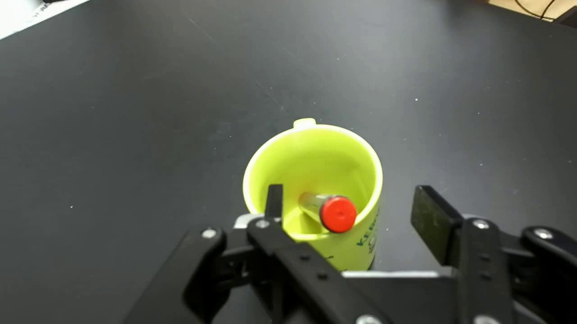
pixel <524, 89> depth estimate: 34.3 cm
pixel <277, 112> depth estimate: 38.7 cm
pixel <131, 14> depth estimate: 62.4 cm
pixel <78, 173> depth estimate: 38.2 cm
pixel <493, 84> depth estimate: 35.5 cm
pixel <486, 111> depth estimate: 33.4 cm
